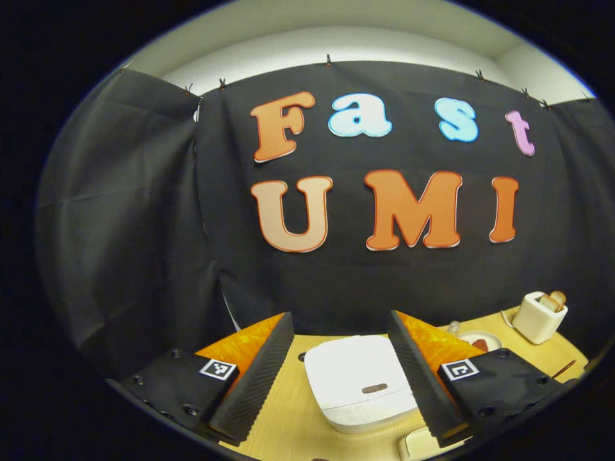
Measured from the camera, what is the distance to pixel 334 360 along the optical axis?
1.325 ft

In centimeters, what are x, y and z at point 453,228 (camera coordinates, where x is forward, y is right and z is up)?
(58.9, 50.9, 1.0)

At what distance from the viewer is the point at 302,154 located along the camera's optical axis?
0.698 m

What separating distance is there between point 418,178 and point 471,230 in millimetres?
304

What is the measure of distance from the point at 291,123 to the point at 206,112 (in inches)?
20.47

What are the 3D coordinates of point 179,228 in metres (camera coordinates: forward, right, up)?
(0.726, -0.534, 0.011)

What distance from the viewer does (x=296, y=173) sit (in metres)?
0.715

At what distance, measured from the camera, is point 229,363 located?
7.9 cm

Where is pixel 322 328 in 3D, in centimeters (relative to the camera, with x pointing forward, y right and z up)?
(80.9, 5.1, -48.8)

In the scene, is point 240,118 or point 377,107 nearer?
point 377,107

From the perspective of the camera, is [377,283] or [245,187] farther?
[245,187]

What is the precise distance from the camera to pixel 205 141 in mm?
801

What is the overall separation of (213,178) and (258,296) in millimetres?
641

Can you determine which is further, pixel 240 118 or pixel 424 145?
pixel 240 118

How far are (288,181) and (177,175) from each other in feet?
1.644

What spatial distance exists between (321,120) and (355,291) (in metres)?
0.747

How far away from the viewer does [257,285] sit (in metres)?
0.903

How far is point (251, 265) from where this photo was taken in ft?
2.904

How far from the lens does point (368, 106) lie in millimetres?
603

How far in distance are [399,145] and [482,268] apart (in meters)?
0.641

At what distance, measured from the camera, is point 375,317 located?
73.1 cm
